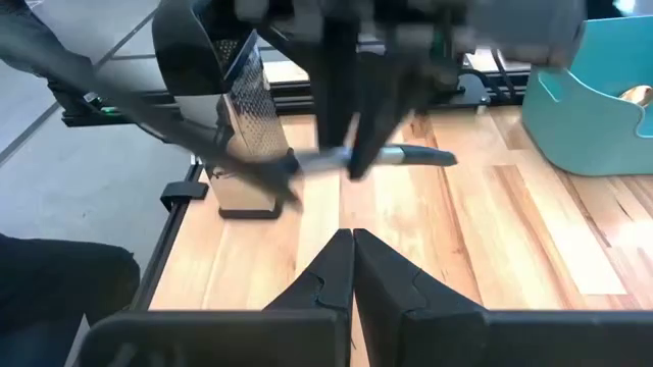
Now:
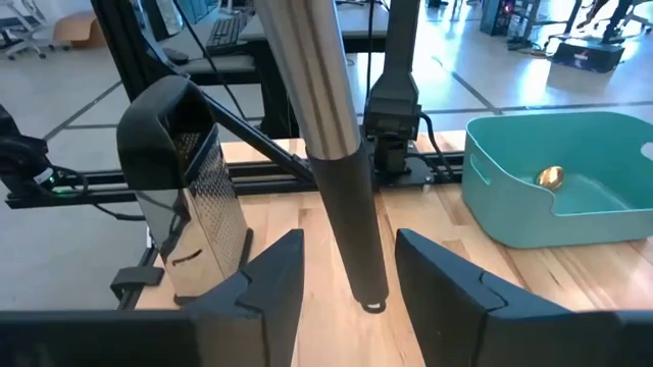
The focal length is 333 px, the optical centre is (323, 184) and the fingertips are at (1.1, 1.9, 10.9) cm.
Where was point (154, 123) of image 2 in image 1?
[188, 14]
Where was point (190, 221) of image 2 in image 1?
[233, 135]
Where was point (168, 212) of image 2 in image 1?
[212, 124]
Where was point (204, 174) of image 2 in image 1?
[246, 91]
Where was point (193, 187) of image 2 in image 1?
[235, 102]
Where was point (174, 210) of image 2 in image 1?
[218, 123]
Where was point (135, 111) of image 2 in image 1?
[167, 2]
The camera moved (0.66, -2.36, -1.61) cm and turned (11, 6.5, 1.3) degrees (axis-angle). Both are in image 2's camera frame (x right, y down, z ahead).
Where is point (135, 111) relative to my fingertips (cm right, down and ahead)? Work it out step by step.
In image 1: (167, 2)
Lens distortion: small
Corrected for the turn = (167, 2) rotated by (-11, -6.5, -1.3) degrees = (130, 74)
Shift in y = 74 - 111 = -37 px
Pixels from centre = 74 - 184 = -110 px
Depth = (focal length * move down - pixels from centre * move ahead) / shift = (333 * (-2.36) - (-110) * (-1.61)) / (-37) = (-785.88 - 177.1) / (-37) = -962.98 / (-37) = 26.0 cm
Right of the camera ≈ -14.9 cm
Down from the camera ≈ -5.8 cm
Offset = (right, down, depth) - fingertips = (-14.9, -5.8, 26.0) - (1.1, 1.9, 10.9) = (-16.0, -7.7, 15.1) cm
Would the fingertips close on that exact spot? no
